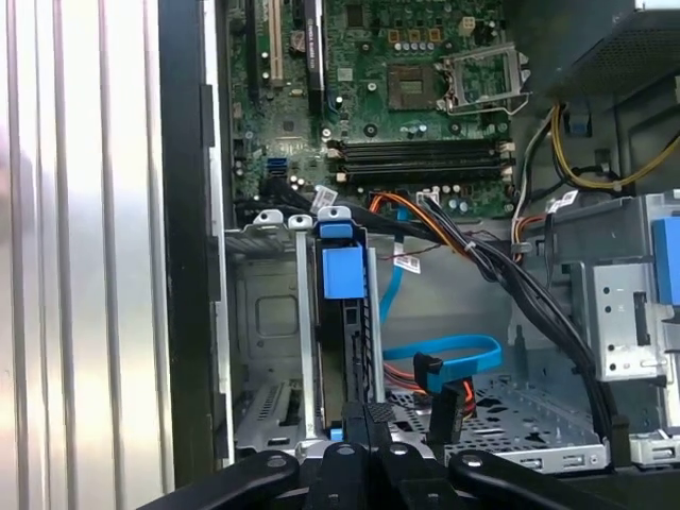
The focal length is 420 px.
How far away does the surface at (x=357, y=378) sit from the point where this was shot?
About 22.2 cm
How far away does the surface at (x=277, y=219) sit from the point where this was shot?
About 21.7 cm
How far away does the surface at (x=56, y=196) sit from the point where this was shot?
About 36.8 cm
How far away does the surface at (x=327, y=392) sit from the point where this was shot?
About 22.1 cm
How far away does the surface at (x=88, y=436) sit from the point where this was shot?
About 35.8 cm
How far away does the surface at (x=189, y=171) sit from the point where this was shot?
About 20.1 cm
